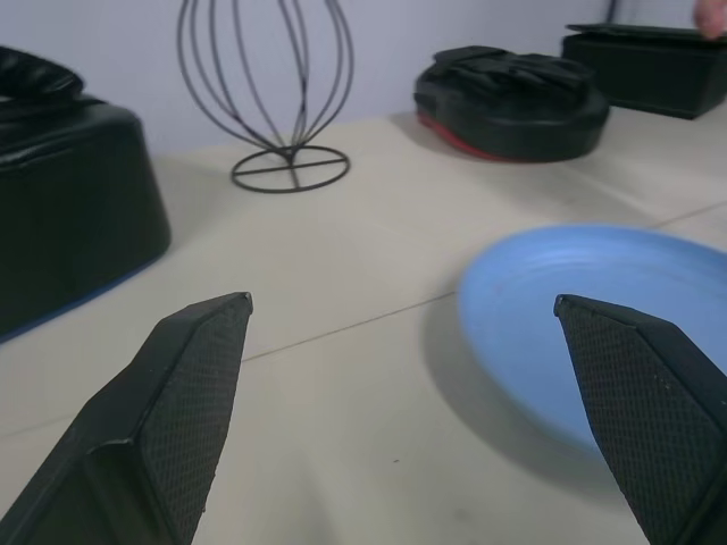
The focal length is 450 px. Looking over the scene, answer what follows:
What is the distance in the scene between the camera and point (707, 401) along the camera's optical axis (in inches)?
2.38

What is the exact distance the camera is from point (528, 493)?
0.176 metres

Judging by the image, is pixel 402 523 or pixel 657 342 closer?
pixel 657 342

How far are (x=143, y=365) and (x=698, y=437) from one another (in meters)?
0.079

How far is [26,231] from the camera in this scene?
0.845 feet

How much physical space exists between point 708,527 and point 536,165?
455mm

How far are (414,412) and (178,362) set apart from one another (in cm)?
16.4

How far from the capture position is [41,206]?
0.853 ft

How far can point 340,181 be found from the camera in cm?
45.4

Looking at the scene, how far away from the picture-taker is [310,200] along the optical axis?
42.1 centimetres

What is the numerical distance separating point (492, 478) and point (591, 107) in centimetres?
42.4

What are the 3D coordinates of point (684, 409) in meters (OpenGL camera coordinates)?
(0.045, -0.019, -0.062)

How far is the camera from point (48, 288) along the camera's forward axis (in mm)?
277

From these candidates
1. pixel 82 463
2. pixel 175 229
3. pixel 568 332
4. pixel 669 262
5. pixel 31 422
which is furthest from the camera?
pixel 175 229

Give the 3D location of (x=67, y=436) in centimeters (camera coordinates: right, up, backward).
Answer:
(-3.9, -2.1, -5.8)

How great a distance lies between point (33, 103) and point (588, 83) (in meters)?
0.493

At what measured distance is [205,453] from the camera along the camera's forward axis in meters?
0.073

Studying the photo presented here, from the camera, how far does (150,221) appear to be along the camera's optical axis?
1.062 feet

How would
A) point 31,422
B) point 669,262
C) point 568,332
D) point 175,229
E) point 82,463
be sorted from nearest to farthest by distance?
point 82,463
point 568,332
point 31,422
point 669,262
point 175,229

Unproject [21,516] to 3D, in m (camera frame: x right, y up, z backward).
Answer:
(-0.040, -0.028, -0.051)

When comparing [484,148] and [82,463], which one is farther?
[484,148]

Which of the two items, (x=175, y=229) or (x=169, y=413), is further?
(x=175, y=229)

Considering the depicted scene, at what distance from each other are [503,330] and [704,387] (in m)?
0.186
